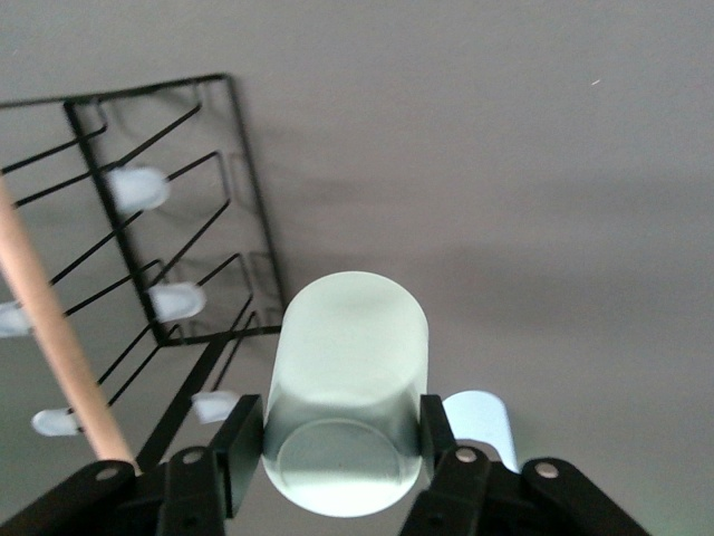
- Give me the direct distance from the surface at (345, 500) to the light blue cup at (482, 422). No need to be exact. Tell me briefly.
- Estimated: 0.30 m.
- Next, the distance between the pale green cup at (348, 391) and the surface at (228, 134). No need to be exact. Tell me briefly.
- roughly 0.27 m
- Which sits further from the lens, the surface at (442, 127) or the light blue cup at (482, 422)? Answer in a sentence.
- The light blue cup at (482, 422) is deeper.
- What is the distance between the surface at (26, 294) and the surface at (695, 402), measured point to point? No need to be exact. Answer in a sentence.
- They're about 0.58 m apart.
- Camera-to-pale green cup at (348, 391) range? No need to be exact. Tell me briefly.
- Somewhere near 0.14 m.
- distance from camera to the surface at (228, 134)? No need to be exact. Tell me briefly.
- Looks like 0.34 m.
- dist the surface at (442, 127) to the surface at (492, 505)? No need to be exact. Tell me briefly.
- About 0.29 m apart.
